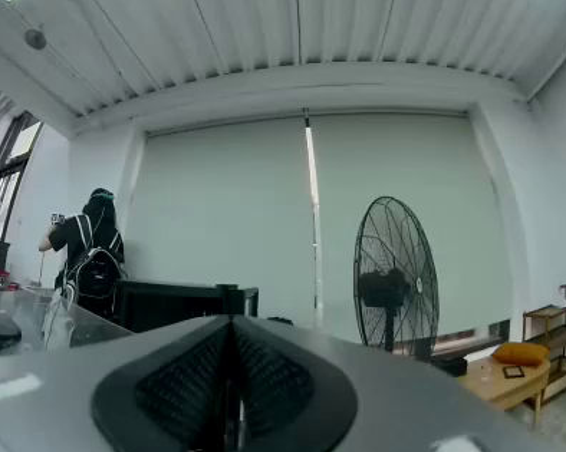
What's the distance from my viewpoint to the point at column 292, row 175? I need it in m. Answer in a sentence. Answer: I'd say 1.87m.
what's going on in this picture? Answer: a gripper is in the foreground of a room with big pale blinds, a black fan, a wooden table, and a person wearing a backpack on the left.
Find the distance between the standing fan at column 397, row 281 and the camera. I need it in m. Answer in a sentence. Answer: It's about 0.97m away.
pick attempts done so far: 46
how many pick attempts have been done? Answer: 46 pick attempts have been done so far.
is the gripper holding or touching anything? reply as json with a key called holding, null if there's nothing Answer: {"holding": null}
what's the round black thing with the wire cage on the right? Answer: a fan
